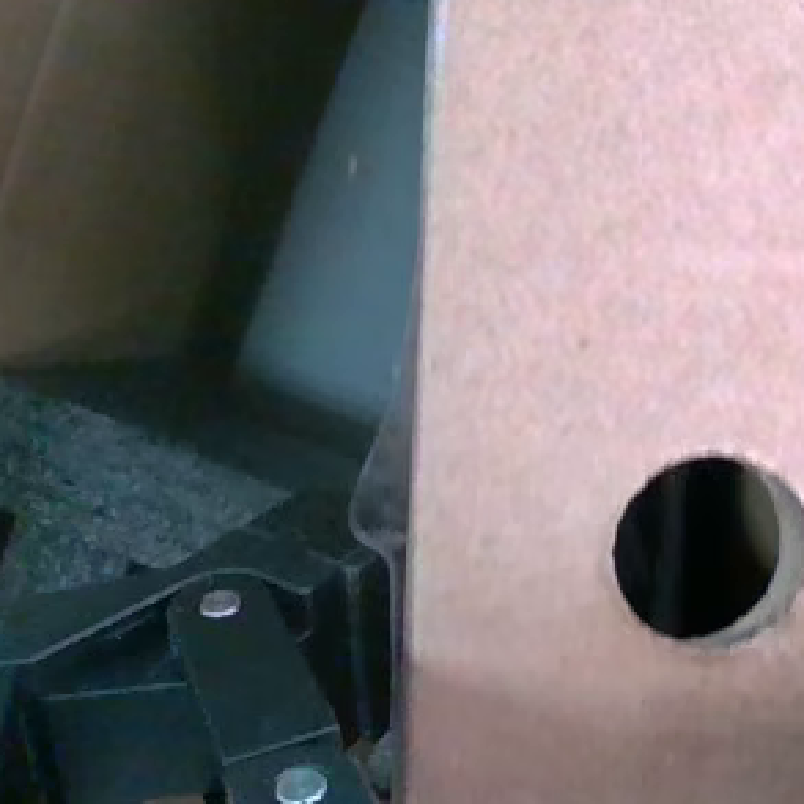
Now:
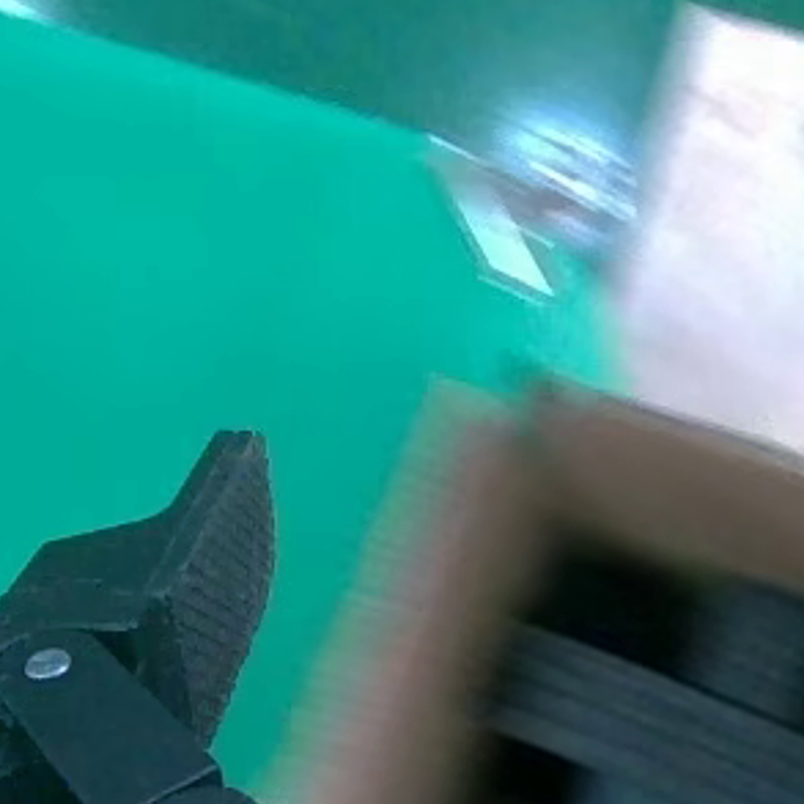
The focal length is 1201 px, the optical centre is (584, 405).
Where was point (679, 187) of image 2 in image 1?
out of view
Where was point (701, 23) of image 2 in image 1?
out of view
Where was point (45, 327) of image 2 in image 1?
out of view
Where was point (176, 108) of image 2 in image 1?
out of view
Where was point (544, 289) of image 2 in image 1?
out of view
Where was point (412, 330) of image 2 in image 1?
out of view
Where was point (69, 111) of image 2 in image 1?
out of view
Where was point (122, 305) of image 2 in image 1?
out of view
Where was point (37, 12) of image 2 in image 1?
out of view
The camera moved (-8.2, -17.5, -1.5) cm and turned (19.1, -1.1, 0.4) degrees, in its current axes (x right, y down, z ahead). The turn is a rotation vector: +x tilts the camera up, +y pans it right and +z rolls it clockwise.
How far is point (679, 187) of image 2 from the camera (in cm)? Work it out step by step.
In image 1: out of view, so can't triangulate
Depth by eye ≈ 55.4 cm
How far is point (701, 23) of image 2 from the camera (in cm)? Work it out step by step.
In image 1: out of view, so can't triangulate
Depth by eye ≈ 57.0 cm
